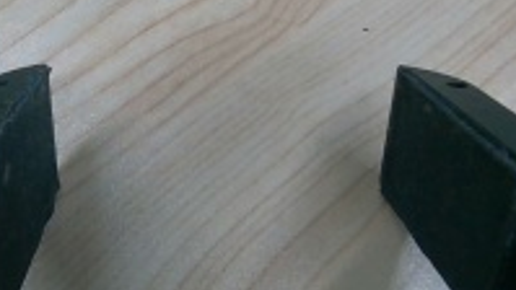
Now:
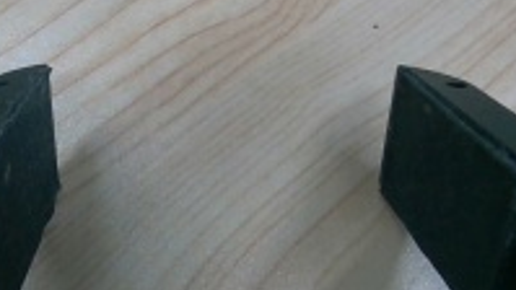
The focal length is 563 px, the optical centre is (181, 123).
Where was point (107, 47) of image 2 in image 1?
[96, 51]
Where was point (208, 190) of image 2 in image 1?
[197, 194]
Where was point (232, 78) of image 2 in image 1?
[221, 82]
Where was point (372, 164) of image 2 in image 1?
[365, 166]
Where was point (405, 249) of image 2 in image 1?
[395, 254]
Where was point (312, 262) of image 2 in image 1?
[301, 267]
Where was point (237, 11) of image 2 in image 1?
[227, 14]
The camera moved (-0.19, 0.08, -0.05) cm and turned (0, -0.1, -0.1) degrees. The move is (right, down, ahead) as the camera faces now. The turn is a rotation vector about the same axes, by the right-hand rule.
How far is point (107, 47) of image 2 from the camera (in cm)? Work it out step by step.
Same point in image 1: (96, 51)
Lens distortion: small
Corrected for the turn = (96, 51) rotated by (0, 0.1, 0.1) degrees = (97, 51)
Parallax in x = 97 - 107 = -10 px
Pixels from centre = 97 - 181 = -84 px
Depth = (focal length × move right - pixels from centre × move ahead) / parallax = (563 × (-0.19) - (-84) × (-0.05)) / (-10) = (-106.97 - 4.2) / (-10) = -111.17 / (-10) = 11.1 cm
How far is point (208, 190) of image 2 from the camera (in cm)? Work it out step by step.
Same point in image 1: (197, 194)
Lens distortion: small
Corrected for the turn = (197, 194) rotated by (0, 0.1, 0.1) degrees = (198, 194)
Parallax in x = 198 - 208 = -10 px
Pixels from centre = 198 - 181 = 17 px
Depth = (focal length × move right - pixels from centre × move ahead) / parallax = (563 × (-0.19) - 17 × (-0.05)) / (-10) = (-106.97 - (-0.85)) / (-10) = -106.12 / (-10) = 10.6 cm
